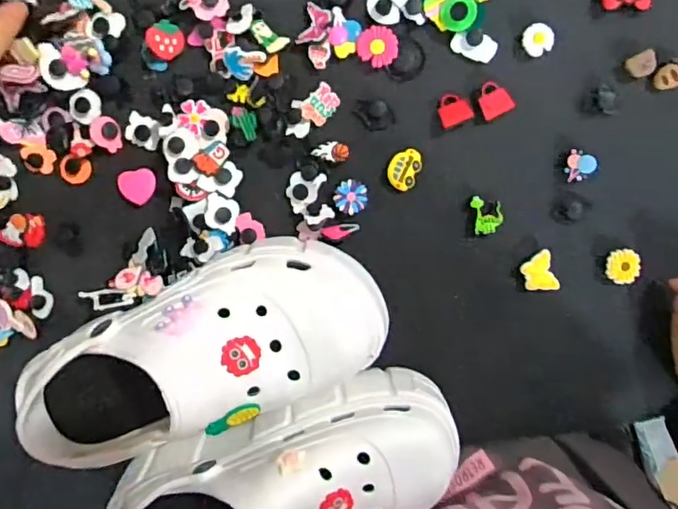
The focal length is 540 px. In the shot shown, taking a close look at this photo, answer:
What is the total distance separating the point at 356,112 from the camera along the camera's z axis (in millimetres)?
389

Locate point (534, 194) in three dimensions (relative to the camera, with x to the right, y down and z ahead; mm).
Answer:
(142, -44, 393)

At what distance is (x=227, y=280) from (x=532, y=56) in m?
0.26

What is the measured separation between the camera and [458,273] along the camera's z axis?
0.41 metres

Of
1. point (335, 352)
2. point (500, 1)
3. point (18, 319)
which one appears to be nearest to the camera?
point (335, 352)

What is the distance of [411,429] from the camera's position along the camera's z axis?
35.2cm

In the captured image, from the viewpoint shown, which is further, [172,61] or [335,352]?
[172,61]

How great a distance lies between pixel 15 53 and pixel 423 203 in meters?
0.31

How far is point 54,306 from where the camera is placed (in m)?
0.42

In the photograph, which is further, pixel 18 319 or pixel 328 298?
pixel 18 319

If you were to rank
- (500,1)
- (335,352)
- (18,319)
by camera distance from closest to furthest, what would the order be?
(335,352)
(500,1)
(18,319)

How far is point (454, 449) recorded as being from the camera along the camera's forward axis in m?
0.37

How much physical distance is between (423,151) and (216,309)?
0.18 meters

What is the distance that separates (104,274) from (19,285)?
0.07m

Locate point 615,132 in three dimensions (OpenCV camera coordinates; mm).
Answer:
(195, -86, 381)

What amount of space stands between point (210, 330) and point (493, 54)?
26.9 cm

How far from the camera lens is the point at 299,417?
0.38 m

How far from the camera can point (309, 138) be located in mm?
393

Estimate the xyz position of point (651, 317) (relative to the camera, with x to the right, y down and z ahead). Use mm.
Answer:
(229, 46, 396)

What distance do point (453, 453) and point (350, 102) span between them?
255 mm

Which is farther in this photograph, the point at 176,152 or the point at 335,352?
the point at 176,152

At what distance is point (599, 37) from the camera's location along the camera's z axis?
0.37 meters

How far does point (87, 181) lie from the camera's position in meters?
0.41
